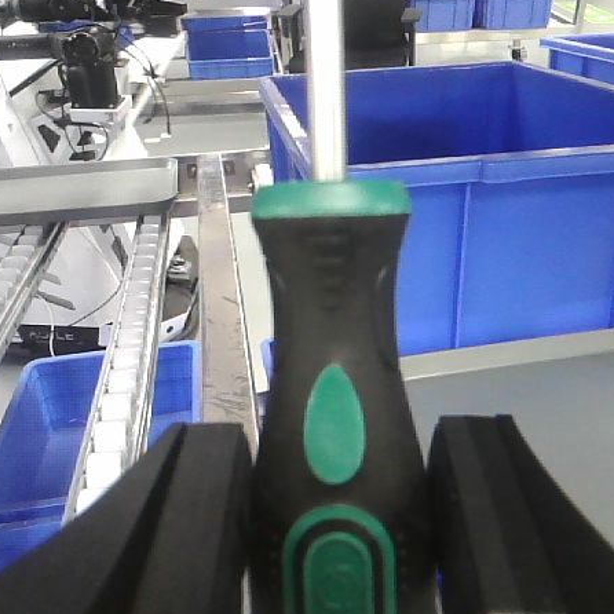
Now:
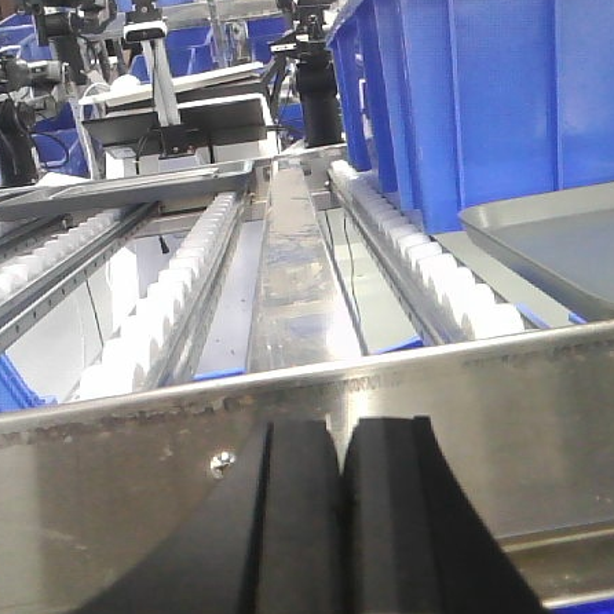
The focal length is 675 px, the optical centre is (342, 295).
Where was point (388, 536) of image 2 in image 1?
on the gripper
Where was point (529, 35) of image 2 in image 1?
[442, 227]
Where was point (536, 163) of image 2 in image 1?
[439, 322]
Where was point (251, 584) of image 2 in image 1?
on the gripper
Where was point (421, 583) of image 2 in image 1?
on the gripper
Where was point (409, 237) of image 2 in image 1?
hidden
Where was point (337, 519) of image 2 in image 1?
on the gripper
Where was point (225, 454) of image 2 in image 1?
out of view
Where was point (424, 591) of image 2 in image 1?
on the gripper
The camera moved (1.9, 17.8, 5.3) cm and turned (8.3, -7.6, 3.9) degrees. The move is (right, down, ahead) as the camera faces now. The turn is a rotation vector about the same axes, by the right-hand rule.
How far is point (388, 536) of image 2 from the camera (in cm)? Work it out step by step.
Same point in image 1: it moves with the camera, so can't triangulate
Depth by eye ≈ 7.9 cm
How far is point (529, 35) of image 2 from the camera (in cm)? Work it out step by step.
Same point in image 1: (442, 227)
Lens distortion: small
With the camera's turn undone = (442, 227) rotated by (-8.3, 7.6, -3.9) degrees = (534, 315)
Shift in y = 315 - 35 = 280 px
Pixels from centre = 315 - 295 = 20 px
Depth = (focal length * move down - pixels from centre * move ahead) / shift = (675 * 17.8 - 20 * 5.3) / 280 = (12015 - 106) / 280 = 11909 / 280 = 42.5 cm
